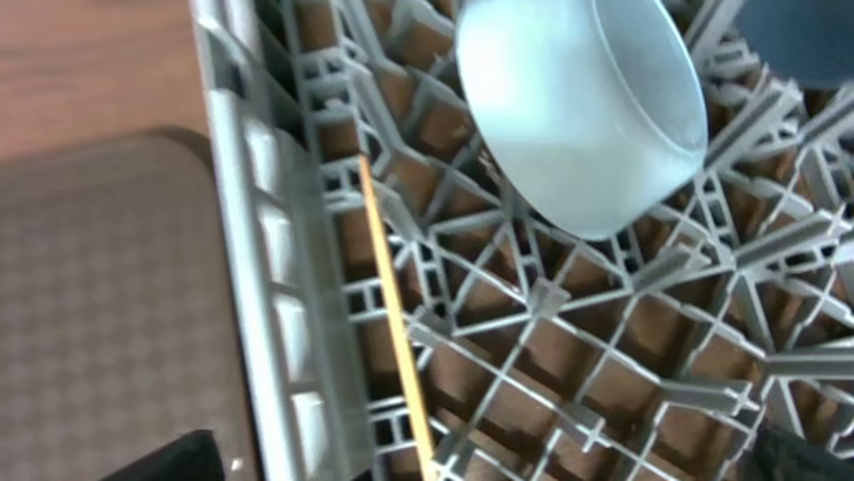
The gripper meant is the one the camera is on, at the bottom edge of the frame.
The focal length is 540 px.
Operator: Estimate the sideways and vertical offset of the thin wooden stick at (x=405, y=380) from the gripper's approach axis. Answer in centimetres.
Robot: It's 3 centimetres to the left and 8 centimetres down.
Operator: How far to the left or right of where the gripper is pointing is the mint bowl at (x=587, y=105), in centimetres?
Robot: Something like 4 centimetres to the right.
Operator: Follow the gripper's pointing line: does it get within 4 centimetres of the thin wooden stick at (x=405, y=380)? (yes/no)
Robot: No.
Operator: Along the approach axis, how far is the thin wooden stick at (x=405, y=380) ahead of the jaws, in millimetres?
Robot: 146 millimetres in the pointing direction.
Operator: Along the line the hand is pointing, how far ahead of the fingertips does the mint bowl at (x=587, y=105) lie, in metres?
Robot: 0.12 metres forward.
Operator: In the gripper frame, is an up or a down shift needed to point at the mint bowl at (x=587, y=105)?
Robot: For pointing at the mint bowl at (x=587, y=105), the required vertical shift in the gripper's own frame is up.
